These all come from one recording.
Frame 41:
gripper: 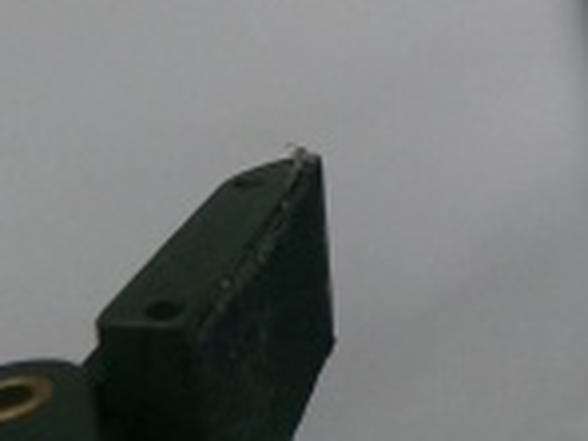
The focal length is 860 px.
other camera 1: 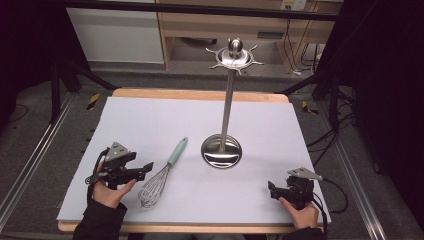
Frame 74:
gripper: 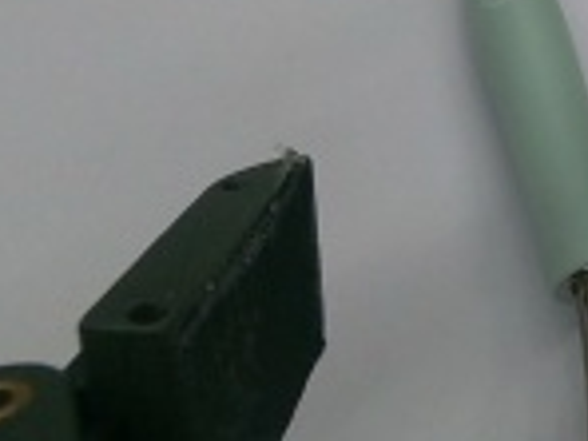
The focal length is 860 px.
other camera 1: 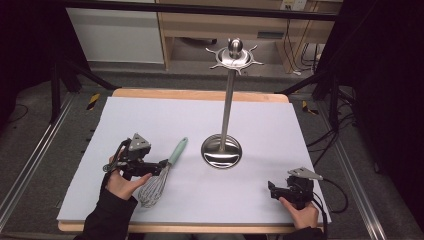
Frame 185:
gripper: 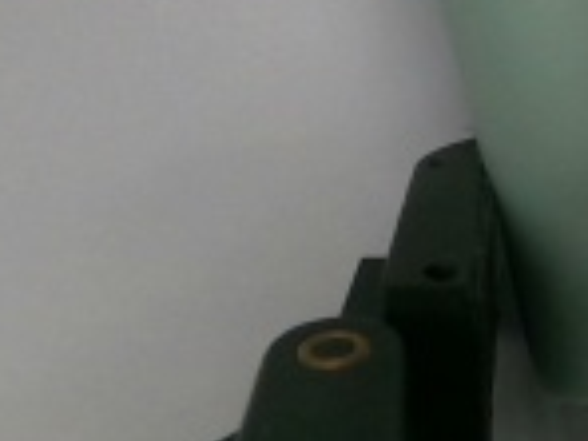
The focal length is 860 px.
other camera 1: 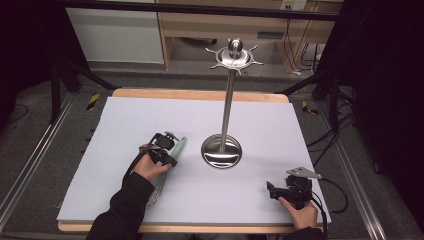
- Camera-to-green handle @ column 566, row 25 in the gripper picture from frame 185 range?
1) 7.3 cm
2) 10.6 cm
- 1
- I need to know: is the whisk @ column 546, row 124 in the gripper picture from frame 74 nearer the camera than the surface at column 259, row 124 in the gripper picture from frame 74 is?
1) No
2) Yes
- 2
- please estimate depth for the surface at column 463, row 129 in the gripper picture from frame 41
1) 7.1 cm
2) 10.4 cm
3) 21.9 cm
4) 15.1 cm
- 3
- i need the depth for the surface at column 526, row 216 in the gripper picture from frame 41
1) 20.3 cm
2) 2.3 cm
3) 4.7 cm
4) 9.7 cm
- 1
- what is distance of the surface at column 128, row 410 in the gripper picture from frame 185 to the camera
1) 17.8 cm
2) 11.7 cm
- 2
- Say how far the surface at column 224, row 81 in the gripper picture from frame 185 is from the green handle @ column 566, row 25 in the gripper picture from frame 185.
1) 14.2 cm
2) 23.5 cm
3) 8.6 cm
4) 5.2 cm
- 4
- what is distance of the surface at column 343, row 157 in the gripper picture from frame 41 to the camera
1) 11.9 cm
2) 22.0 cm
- 2
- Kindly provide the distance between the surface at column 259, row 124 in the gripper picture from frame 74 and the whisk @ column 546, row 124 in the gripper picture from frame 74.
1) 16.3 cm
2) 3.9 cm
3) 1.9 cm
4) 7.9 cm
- 4
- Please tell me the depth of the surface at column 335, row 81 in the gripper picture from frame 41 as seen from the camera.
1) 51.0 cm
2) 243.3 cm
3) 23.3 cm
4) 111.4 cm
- 3
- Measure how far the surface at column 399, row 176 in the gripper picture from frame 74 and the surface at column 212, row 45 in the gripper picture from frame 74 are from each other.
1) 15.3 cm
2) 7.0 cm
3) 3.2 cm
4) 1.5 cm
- 2
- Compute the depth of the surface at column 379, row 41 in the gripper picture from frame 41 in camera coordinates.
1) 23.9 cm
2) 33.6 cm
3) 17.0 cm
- 1
